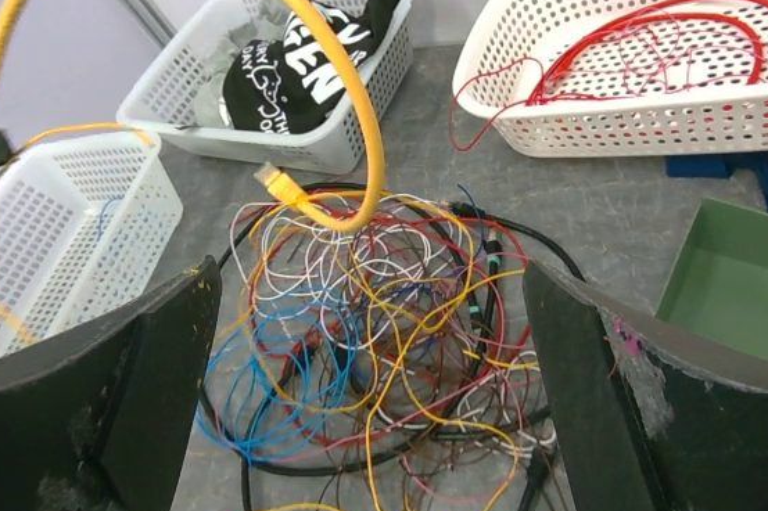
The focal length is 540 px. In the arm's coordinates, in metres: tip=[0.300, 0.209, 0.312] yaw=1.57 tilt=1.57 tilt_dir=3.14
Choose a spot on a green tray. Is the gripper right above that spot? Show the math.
Green tray: pixel (746, 285)
Spot straight below the gripper: (540, 499)
Error right in the picture ≈ 0.172 m
Error up in the picture ≈ 0.121 m
Picture right, in the arm's axes = (cos(yaw), sin(yaw)) = (cos(1.57), sin(1.57)) = (0.001, 1.000)
Picture up, in the arm's axes = (-sin(yaw), cos(yaw)) = (-1.000, 0.001)
Move = error right · picture right + error up · picture up = 0.172 · (0.001, 1.000) + 0.121 · (-1.000, 0.001) = (-0.121, 0.172) m
New position = tip + move = (0.300, 0.209) + (-0.121, 0.172) = (0.179, 0.381) m
Length of the move = √((-0.121)² + 0.172²) = 0.210 m
Lined up (within 0.02 m)? 0.210 ≥ 0.02, so no
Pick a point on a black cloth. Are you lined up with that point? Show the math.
Black cloth: pixel (284, 87)
Spot straight below the gripper: (540, 499)
Error right in the picture ≈ -0.166 m
Error up in the picture ≈ 0.371 m
Picture right, in the arm's axes = (cos(yaw), sin(yaw)) = (cos(1.57), sin(1.57)) = (0.001, 1.000)
Picture up, in the arm's axes = (-sin(yaw), cos(yaw)) = (-1.000, 0.001)
Move = error right · picture right + error up · picture up = -0.166 · (0.001, 1.000) + 0.371 · (-1.000, 0.001) = (-0.371, -0.166) m
New position = tip + move = (0.300, 0.209) + (-0.371, -0.166) = (-0.071, 0.043) m
Length of the move = √((-0.371)² + (-0.166)²) = 0.406 m
Lined up (within 0.02 m)? 0.406 ≥ 0.02, so no
